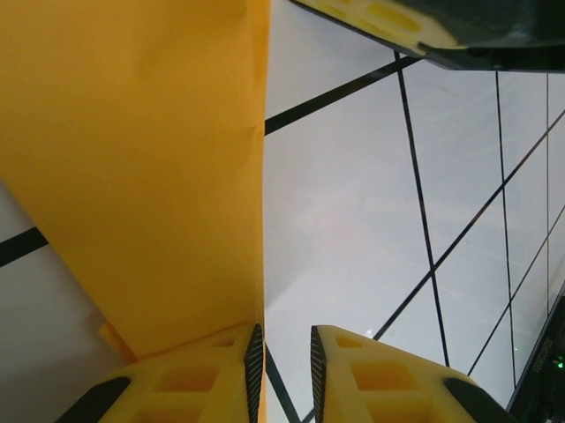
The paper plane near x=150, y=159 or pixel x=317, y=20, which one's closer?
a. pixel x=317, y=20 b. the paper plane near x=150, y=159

b. the paper plane near x=150, y=159

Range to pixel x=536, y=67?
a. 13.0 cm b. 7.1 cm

b. 7.1 cm

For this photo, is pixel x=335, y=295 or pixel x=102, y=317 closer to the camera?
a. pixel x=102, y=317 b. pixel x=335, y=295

a. pixel x=102, y=317

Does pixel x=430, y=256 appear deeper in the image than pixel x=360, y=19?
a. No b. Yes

b. Yes

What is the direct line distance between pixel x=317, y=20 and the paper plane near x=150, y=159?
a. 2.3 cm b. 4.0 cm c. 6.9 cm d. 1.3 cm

c. 6.9 cm

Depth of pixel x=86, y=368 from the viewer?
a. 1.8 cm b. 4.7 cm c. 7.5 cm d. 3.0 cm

c. 7.5 cm

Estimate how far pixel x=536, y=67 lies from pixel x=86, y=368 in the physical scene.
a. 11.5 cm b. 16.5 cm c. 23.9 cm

a. 11.5 cm

